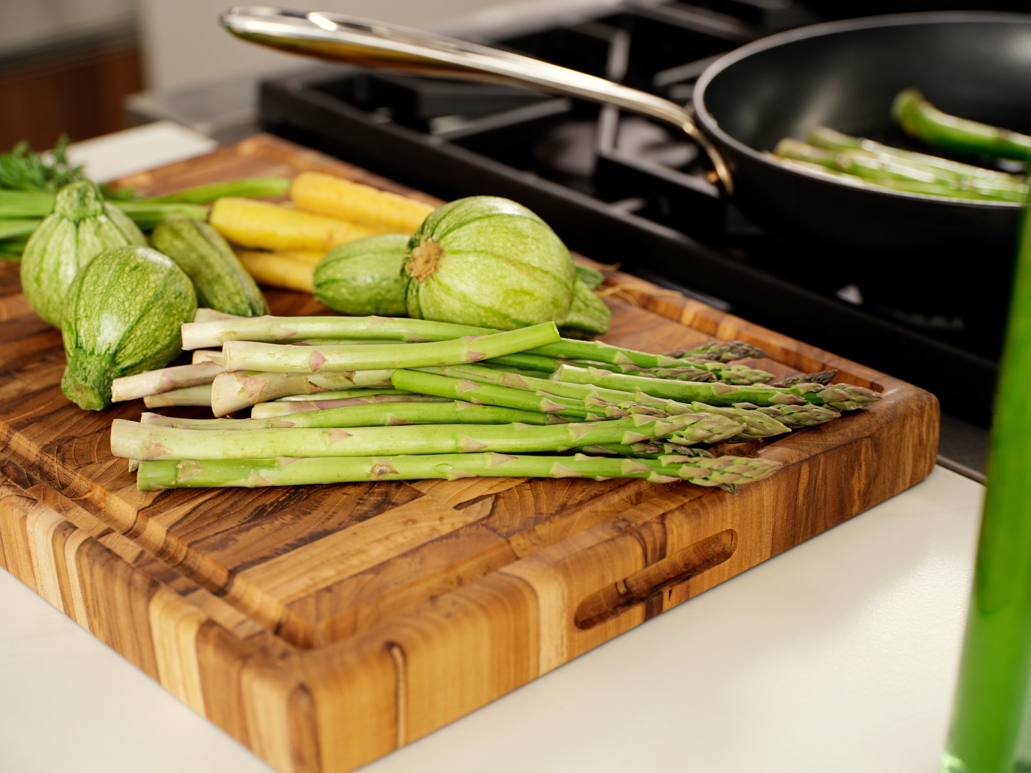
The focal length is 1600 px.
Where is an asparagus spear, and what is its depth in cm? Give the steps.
Position in the image: (446, 469)
Endpoints: (137, 479), (776, 469)
Size in the image = sqrt((776 - 137)^2 + (479 - 469)^2) = 639 px
Actual size ≈ 20.3 cm
Distance from the camera = focal length * actual size / size in the image = 1600 * 20.3 / 639 = 50.8 cm
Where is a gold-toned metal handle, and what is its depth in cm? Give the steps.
Position in the image: (444, 60)
Endpoints: (230, 10), (725, 163)
Size in the image = sqrt((725 - 230)^2 + (163 - 10)^2) = 518 px
Actual size ≈ 21.4 cm
Distance from the camera = focal length * actual size / size in the image = 1600 * 21.4 / 518 = 66.1 cm
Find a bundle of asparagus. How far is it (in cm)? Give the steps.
Position in the image: (457, 408)
Endpoints: (117, 398), (869, 403)
Size in the image = sqrt((869 - 117)^2 + (403 - 398)^2) = 752 px
Actual size ≈ 24.8 cm
Distance from the camera = focal length * actual size / size in the image = 1600 * 24.8 / 752 = 52.8 cm
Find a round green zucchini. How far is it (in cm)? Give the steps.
Position in the image: (489, 266)
Endpoints: (408, 256), (575, 276)
Size in the image = sqrt((575 - 408)^2 + (276 - 256)^2) = 168 px
Actual size ≈ 5.9 cm
Distance from the camera = focal length * actual size / size in the image = 1600 * 5.9 / 168 = 56.2 cm
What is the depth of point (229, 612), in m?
0.463
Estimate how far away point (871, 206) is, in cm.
56.6
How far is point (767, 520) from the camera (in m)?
0.510
